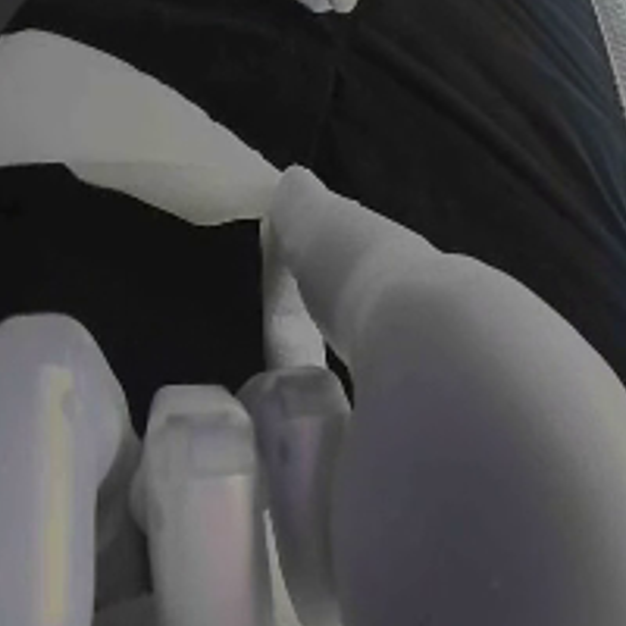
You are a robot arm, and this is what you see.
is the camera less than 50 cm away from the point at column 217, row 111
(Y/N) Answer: N
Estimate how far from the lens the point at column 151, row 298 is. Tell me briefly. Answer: Maybe 56.4 cm.
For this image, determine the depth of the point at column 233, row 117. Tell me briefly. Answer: 71.0 cm.
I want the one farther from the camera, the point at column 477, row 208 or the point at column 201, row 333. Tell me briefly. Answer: I'd go with the point at column 477, row 208.
